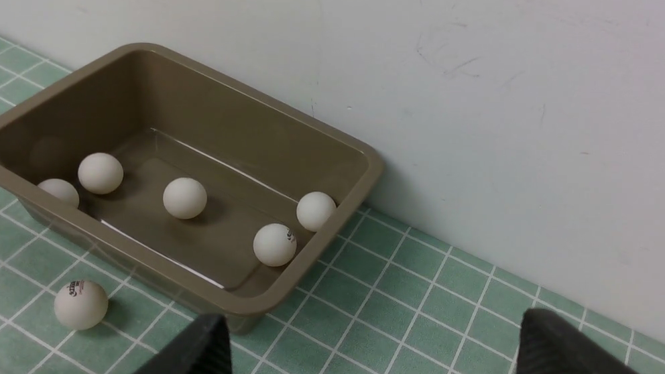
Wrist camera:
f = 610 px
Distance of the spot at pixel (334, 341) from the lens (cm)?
52.8 centimeters
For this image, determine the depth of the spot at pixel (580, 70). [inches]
18.1 inches
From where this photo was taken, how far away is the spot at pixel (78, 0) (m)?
0.676 meters
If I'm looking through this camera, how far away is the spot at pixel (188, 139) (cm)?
67.6 centimeters
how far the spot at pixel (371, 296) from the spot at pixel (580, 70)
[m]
0.268 meters
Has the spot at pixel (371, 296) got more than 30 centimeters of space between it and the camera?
yes
